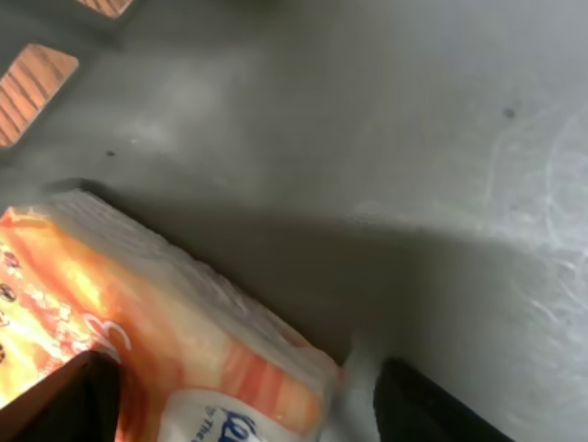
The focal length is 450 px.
[request] What distance is the orange pack @ (90, 286) from the robot's fingertips (cm)? Roughly is fine. Spell it out.
[reply] four centimetres
